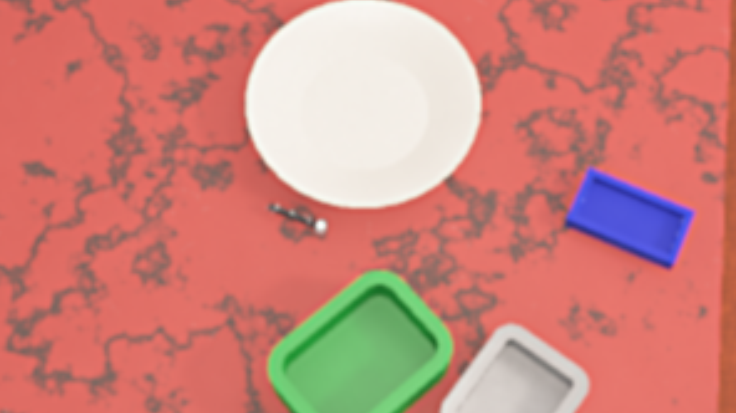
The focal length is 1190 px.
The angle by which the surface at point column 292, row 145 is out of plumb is 62 deg.
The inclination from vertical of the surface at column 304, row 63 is 63 deg.
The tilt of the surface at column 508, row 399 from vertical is 90 deg.
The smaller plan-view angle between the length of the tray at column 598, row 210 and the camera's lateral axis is 25 deg.
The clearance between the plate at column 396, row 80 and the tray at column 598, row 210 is 3 inches.
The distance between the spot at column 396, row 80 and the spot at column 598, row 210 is 7 inches.
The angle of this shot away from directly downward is 23 deg.
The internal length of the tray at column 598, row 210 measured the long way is 3 inches.
